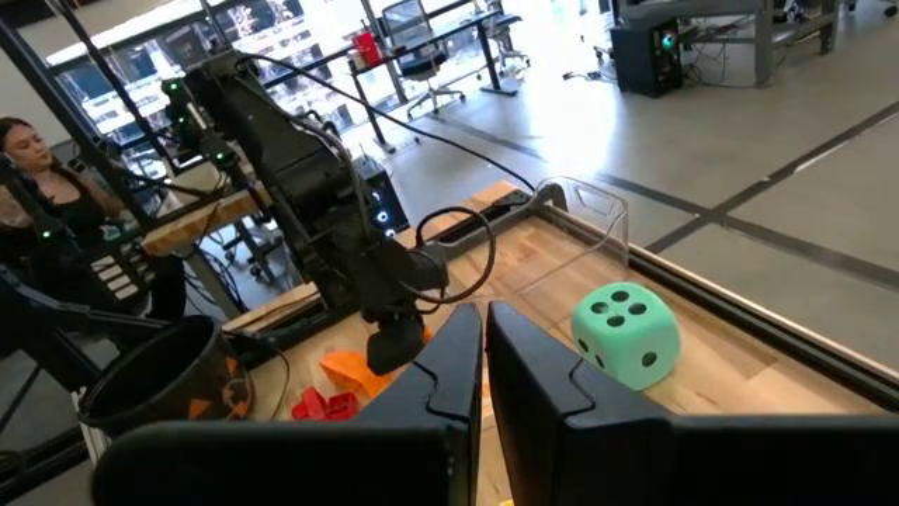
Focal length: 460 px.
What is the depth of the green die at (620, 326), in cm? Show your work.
True size ~ 10.6 cm
Edges: (581, 302), (675, 361)
Size in pixels = sqrt((675 - 581)**2 + (361 - 302)**2) = 111 px
Distance from the camera = focal length * true size / size in pixels = 460 * 10.6 / 111 = 43.9 cm
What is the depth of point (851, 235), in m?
1.669
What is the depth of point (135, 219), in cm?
171.1
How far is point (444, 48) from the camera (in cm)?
491.7
